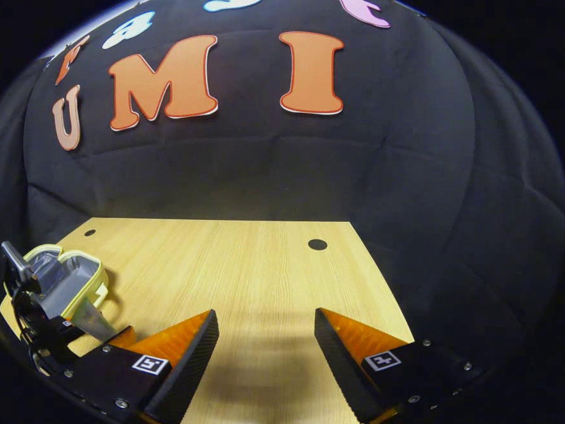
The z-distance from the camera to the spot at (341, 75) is 15.8 inches.
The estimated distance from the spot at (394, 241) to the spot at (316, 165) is 15.6 inches.
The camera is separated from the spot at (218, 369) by 8.3 inches.
